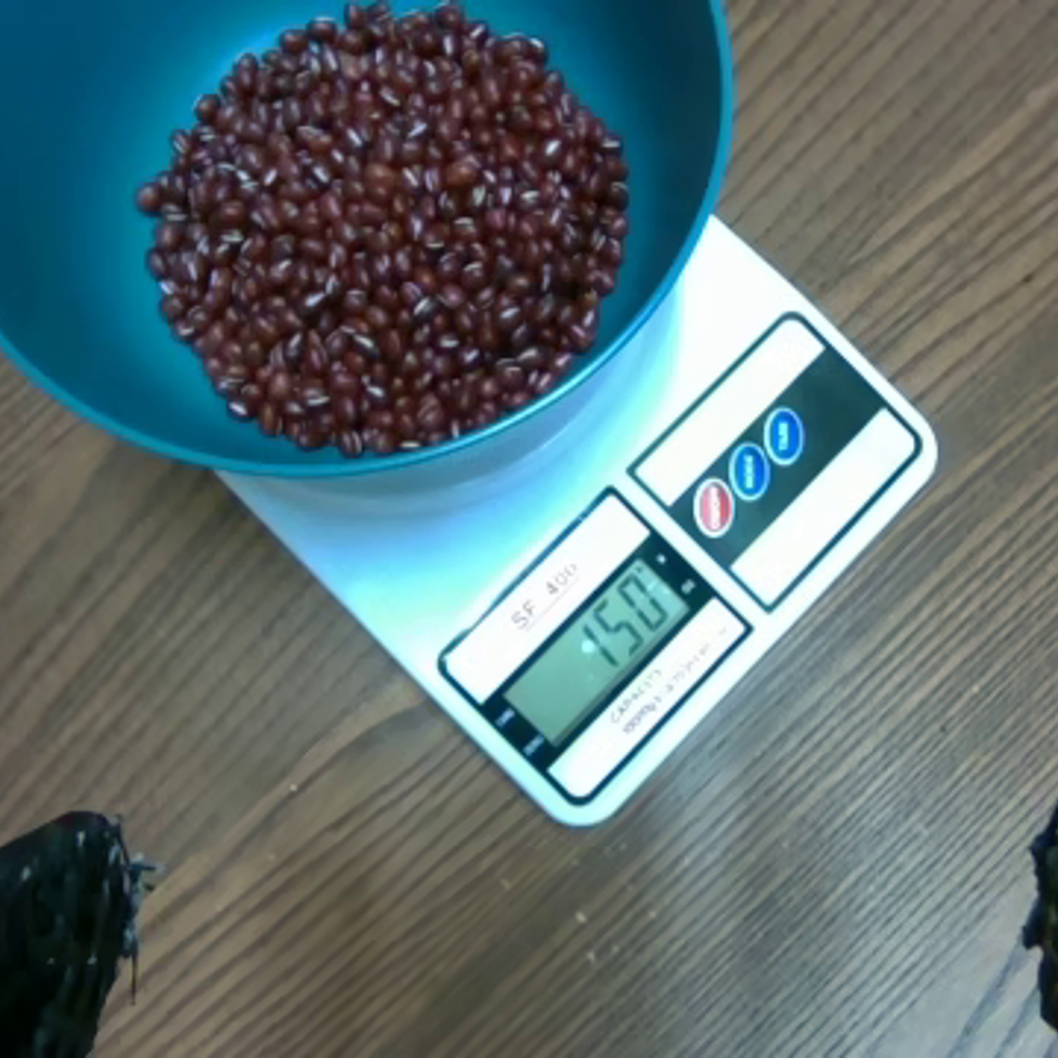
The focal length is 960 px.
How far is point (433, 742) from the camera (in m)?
0.270
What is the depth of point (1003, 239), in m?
0.301
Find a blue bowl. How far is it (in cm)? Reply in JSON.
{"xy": [57, 83], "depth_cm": 22.5}
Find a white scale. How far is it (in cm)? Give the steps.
Pixel: (574, 568)
Endpoints: (399, 664), (784, 279)
Span in pixels = sqrt((784 - 399)**2 + (664 - 279)**2) = 544 px
True span ~ 15.2 cm
Depth = focal length * true span / span in pixels = 960 * 15.2 / 544 = 26.8 cm
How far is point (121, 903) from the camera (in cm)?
9.7
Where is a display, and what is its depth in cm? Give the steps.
Pixel: (612, 633)
Endpoints: (528, 718), (663, 583)
Span in pixels = sqrt((663 - 528)**2 + (718 - 583)**2) = 191 px
True span ~ 5.1 cm
Depth = focal length * true span / span in pixels = 960 * 5.1 / 191 = 25.6 cm
